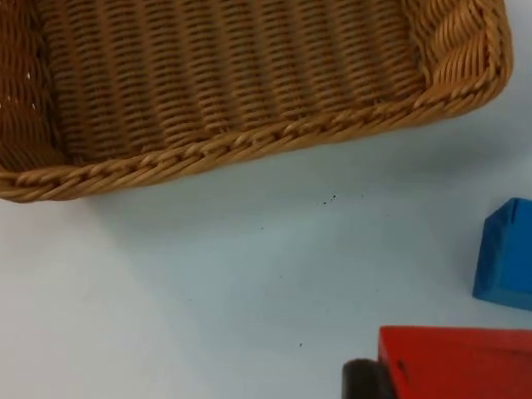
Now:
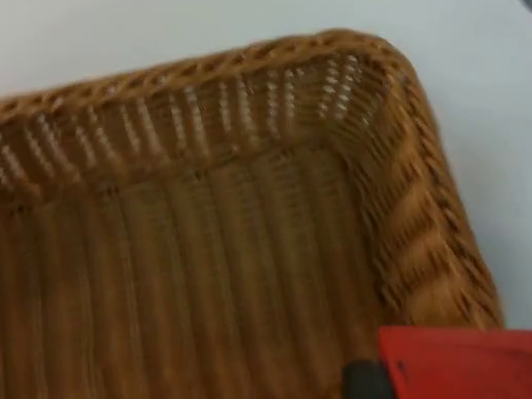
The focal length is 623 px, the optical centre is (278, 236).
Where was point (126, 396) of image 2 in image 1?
[201, 108]
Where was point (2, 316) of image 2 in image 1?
[97, 47]
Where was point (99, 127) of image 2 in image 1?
out of view
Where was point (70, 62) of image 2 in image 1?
out of view
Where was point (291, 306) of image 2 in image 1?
[334, 44]
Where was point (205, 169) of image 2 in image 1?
out of view
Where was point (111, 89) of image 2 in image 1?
out of view
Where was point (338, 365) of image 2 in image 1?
[372, 89]
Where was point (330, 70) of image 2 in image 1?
out of view
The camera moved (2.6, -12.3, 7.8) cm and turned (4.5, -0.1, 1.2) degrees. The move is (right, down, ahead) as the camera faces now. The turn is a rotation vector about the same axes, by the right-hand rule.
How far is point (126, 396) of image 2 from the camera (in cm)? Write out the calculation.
In image 1: (201, 108)
Lens distortion: small
With the camera's turn undone = (201, 108) rotated by (-4.5, 0.1, -1.2) degrees = (201, 160)
Disparity in y = 160 - 396 = -236 px
Pixels from centre = 160 - 236 = -76 px
Depth = (focal length * move down - pixels from centre * move ahead) / disparity = (623 * (-12.3) - (-76) * 7.8) / (-236) = (-7662.9 - (-592.8)) / (-236) = -7070.1 / (-236) = 30.0 cm
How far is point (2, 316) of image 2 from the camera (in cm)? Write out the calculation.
In image 1: (97, 47)
Lens distortion: small
With the camera's turn undone = (97, 47) rotated by (-4.5, 0.1, -1.2) degrees = (98, 103)
Disparity in y = 103 - 316 = -213 px
Pixels from centre = 103 - 236 = -133 px
Depth = (focal length * move down - pixels from centre * move ahead) / disparity = (623 * (-12.3) - (-133) * 7.8) / (-213) = (-7662.9 - (-1037.4)) / (-213) = -6625.5 / (-213) = 31.1 cm
